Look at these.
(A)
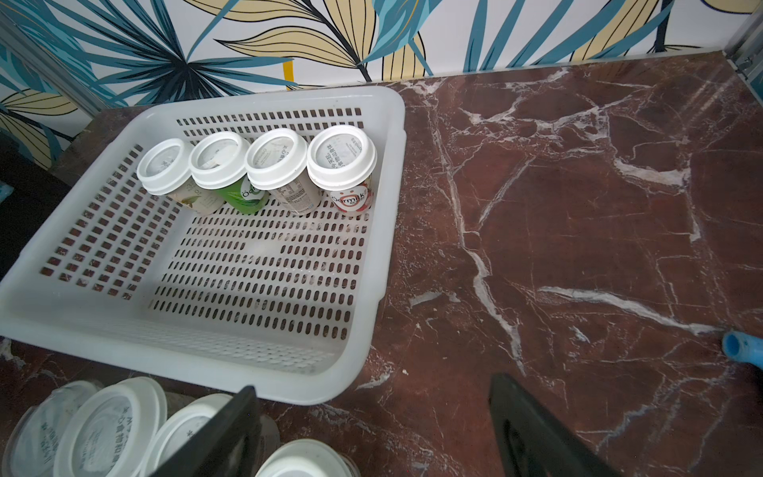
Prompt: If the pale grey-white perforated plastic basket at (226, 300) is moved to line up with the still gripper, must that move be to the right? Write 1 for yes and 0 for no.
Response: 1

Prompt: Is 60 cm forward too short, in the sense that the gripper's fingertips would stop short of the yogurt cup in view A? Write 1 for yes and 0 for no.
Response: 0

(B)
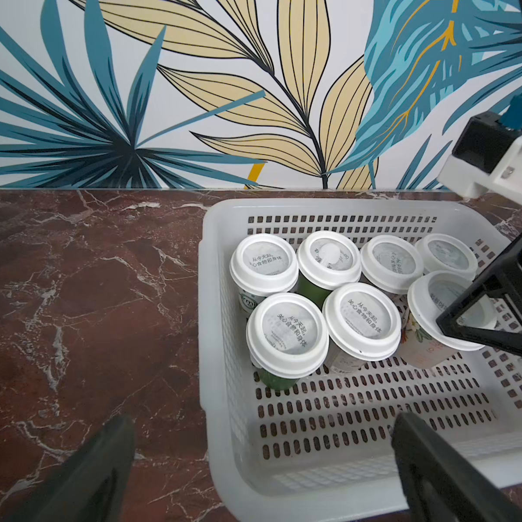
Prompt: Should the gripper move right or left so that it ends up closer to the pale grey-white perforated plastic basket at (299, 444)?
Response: Right.

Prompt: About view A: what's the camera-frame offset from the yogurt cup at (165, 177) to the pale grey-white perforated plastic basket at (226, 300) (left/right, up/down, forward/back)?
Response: Right by 6.9 cm, then down by 13.1 cm, then forward by 0.2 cm.

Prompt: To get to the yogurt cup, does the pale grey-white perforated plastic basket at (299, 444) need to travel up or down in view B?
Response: Up.

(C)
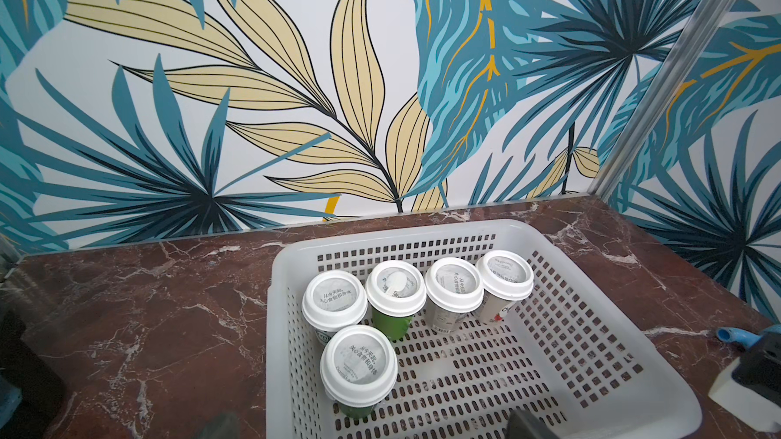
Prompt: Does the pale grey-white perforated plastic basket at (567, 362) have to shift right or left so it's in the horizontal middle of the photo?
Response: Left.

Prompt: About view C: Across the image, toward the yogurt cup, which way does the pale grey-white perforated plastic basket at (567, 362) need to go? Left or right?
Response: Left.

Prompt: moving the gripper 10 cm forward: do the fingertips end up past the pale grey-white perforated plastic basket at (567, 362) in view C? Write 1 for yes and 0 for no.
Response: 0

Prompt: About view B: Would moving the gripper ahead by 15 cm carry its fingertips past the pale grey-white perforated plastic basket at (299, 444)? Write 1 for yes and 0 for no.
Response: 1

